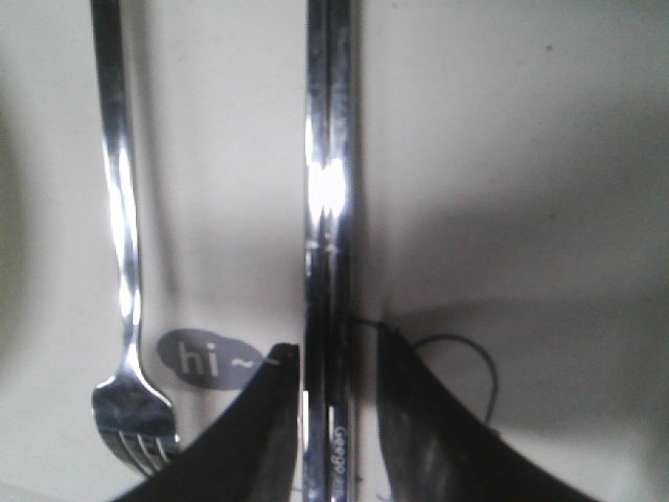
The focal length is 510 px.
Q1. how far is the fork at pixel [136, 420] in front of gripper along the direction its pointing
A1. 1.2 cm.

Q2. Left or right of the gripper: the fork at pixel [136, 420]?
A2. Left.

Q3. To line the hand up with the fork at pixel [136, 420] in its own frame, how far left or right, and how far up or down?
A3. Left: 5.4 cm, then down: 2.1 cm.

